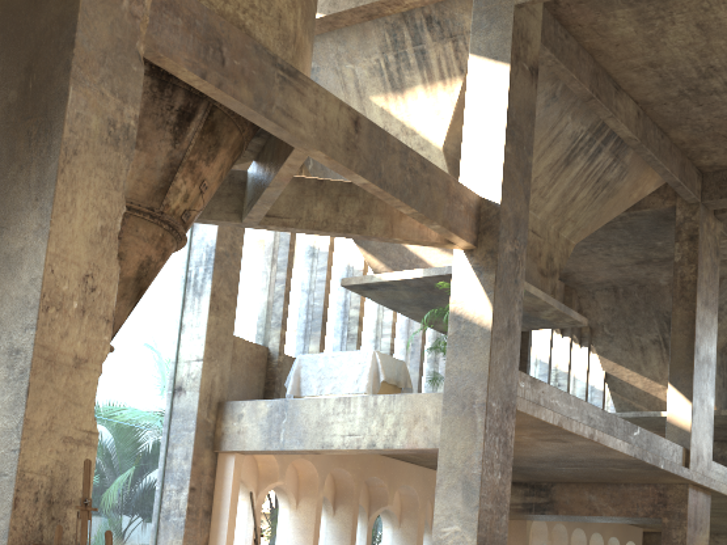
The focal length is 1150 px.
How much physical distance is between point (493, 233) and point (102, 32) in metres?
6.72

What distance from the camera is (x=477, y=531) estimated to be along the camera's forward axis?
42.1ft

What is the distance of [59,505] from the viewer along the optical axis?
24.2 ft

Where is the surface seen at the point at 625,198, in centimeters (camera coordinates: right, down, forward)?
(453, -126, 2016)

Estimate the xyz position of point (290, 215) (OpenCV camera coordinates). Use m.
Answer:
(-0.87, -0.66, 13.92)

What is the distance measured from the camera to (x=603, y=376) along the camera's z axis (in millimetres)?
27008

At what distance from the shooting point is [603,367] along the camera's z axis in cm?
2700

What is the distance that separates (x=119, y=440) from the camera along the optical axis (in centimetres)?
5727

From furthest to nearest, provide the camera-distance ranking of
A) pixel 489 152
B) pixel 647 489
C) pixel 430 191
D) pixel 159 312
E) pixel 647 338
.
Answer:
pixel 159 312, pixel 647 338, pixel 647 489, pixel 489 152, pixel 430 191

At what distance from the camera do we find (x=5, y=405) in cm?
737

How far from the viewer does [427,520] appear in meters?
20.5

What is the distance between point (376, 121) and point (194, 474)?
18.8ft

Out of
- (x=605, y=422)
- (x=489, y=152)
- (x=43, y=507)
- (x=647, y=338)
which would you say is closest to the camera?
(x=43, y=507)

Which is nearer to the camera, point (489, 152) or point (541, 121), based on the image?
point (489, 152)

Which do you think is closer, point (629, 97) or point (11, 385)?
point (11, 385)

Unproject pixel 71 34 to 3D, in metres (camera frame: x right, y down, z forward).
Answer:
(-1.95, -1.57, 8.01)

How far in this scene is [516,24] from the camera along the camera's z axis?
14682 mm

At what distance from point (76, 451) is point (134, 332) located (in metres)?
54.2

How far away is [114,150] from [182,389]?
8453mm

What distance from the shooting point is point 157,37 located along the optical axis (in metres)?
9.87

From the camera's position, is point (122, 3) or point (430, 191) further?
point (430, 191)

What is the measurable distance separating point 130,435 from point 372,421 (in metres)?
43.5

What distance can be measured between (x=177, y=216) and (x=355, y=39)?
6.13m
